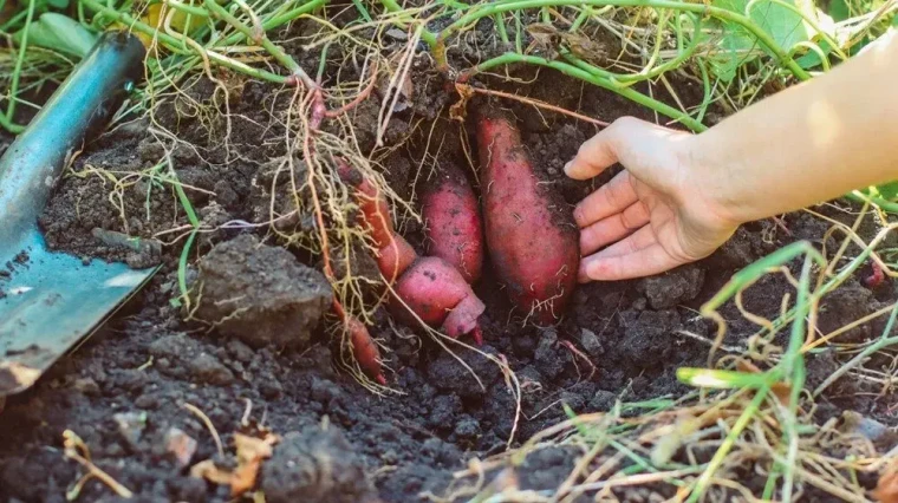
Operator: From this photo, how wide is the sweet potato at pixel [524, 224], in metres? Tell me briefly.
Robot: Approximately 0.06m.
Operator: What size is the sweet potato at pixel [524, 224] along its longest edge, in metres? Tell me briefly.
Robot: Approximately 0.16m.
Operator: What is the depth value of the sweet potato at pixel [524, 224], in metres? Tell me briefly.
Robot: It's 0.86m away.
